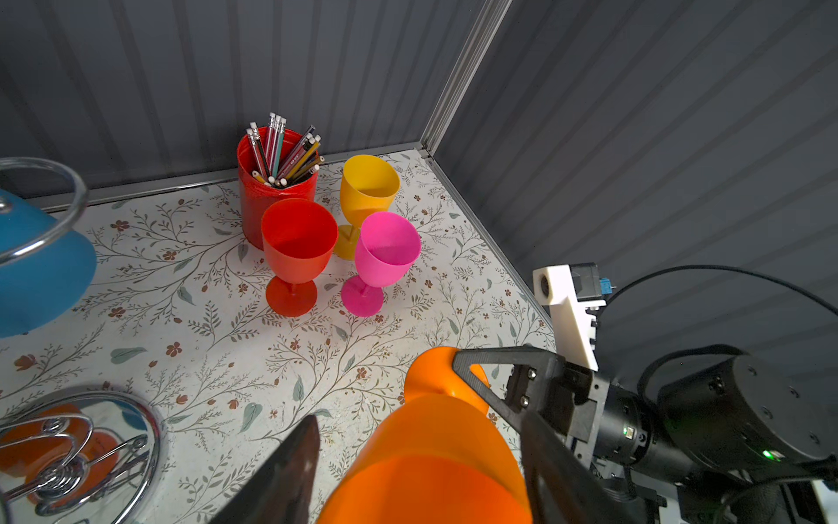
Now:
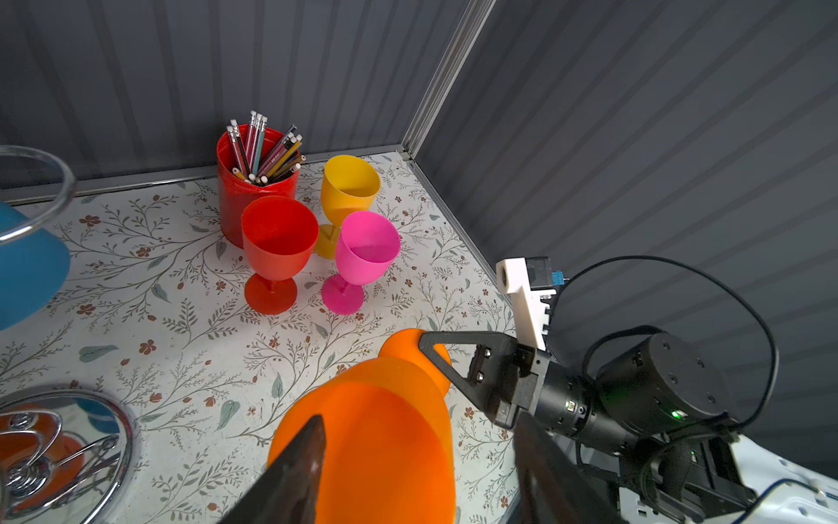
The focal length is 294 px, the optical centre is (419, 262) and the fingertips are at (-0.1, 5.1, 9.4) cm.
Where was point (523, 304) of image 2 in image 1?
[567, 316]
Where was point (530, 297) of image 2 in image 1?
[577, 308]
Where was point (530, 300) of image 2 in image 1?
[576, 312]
